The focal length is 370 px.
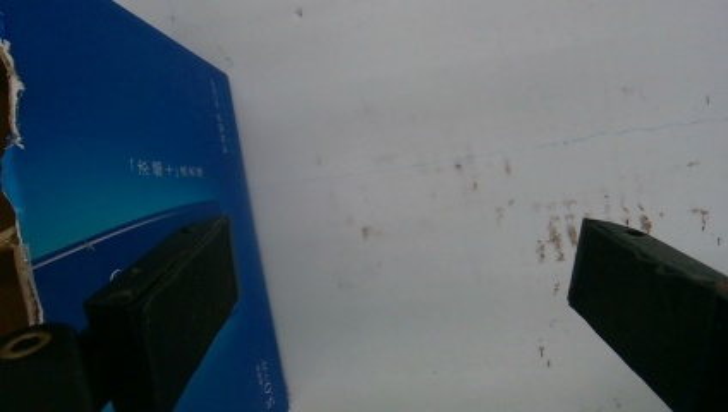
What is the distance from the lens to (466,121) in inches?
9.69

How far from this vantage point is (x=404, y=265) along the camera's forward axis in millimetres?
258

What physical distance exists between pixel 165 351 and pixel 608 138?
26.6cm

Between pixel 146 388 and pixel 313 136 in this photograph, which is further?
pixel 313 136

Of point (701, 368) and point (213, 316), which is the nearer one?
point (701, 368)

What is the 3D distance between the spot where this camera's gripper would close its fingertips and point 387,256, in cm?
14.8

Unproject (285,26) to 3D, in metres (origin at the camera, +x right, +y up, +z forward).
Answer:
(-0.054, 0.124, 0.256)

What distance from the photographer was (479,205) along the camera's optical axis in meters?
0.249

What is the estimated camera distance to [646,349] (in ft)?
0.234

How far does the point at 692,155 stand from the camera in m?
0.231

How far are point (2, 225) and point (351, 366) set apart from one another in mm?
217

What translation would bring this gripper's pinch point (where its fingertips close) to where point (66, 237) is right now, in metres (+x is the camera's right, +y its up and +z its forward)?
(-0.105, -0.002, 0.005)

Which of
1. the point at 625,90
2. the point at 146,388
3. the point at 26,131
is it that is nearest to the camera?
the point at 146,388

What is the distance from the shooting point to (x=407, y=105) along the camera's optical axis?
0.250m

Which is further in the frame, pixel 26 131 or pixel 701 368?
pixel 26 131

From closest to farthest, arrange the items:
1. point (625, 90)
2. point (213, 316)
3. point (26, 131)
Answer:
point (213, 316)
point (26, 131)
point (625, 90)

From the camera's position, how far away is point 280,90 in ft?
0.851

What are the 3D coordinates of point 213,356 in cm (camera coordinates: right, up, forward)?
(-7.7, -7.7, 19.0)

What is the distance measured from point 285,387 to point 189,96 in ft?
0.689

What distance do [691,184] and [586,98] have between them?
0.277ft

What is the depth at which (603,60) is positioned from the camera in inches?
9.19

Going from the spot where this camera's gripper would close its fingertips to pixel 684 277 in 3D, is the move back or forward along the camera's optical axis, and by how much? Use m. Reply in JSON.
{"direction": "back", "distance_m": 0.051}

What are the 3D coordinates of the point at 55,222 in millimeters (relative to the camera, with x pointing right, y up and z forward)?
(-96, -5, 115)

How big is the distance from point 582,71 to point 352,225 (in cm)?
17.9

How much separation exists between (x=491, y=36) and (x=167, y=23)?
227 mm

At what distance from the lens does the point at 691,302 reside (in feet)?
0.200

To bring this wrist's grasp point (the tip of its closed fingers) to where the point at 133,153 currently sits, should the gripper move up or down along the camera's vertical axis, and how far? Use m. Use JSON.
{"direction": "up", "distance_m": 0.030}
